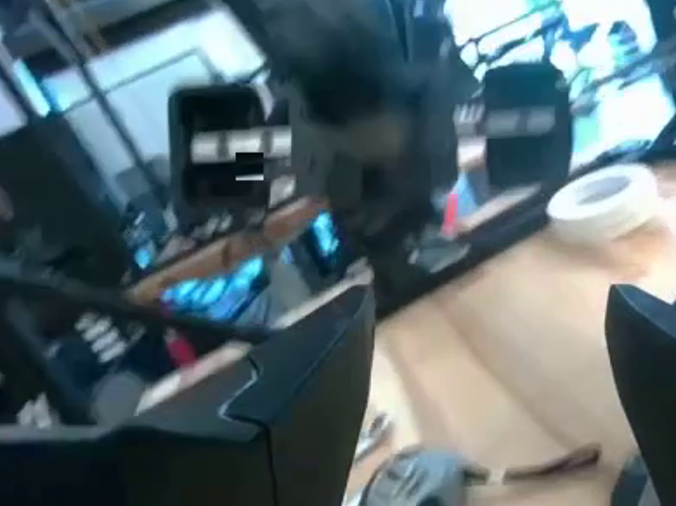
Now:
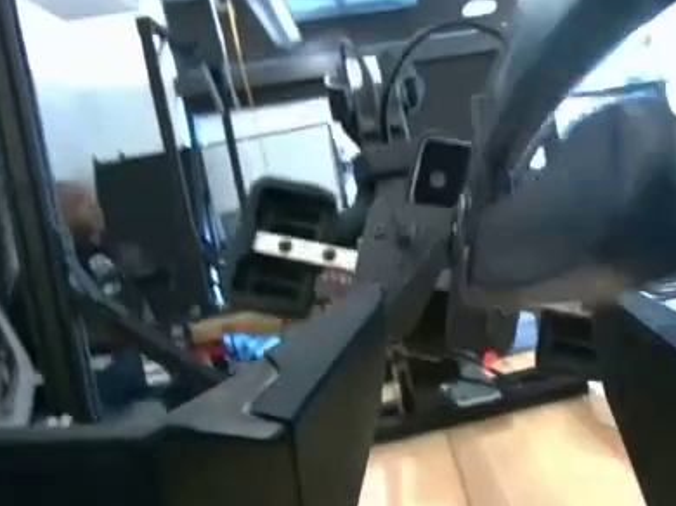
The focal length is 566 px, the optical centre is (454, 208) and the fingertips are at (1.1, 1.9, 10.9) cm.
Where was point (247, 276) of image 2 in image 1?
[196, 183]
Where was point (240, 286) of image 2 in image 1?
[194, 195]
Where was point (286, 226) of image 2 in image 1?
[217, 125]
